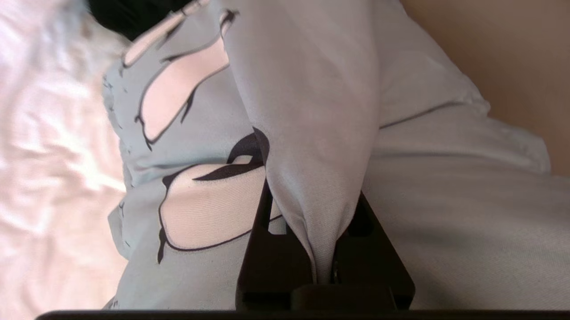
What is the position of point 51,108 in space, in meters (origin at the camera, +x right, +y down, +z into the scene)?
(-0.398, -0.092, 0.486)

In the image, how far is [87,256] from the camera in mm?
377

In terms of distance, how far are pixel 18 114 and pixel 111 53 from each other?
0.610 ft

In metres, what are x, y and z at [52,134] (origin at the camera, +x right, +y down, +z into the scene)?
(-0.379, -0.046, 0.465)

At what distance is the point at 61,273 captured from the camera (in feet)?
1.227

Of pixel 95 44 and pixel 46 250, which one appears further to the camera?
pixel 95 44

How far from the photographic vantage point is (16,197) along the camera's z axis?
42.9 centimetres

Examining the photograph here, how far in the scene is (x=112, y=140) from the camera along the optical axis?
0.441 meters

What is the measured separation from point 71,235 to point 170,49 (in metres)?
0.316

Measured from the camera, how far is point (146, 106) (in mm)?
230

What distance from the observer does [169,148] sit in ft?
0.656

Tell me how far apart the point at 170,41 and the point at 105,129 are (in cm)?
28.0

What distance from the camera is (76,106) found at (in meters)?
0.478

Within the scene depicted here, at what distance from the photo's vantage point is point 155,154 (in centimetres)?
20.8

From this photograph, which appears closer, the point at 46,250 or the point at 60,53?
the point at 46,250

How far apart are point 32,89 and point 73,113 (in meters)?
0.114

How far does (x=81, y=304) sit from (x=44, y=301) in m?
0.055

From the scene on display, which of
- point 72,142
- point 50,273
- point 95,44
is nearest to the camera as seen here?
point 50,273

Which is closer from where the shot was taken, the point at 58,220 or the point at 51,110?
the point at 58,220

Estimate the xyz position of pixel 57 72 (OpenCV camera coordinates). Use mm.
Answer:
(-411, -163, 514)

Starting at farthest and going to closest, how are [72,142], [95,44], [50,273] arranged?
[95,44], [72,142], [50,273]

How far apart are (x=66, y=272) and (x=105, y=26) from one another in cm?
40.5

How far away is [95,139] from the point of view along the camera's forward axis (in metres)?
0.448
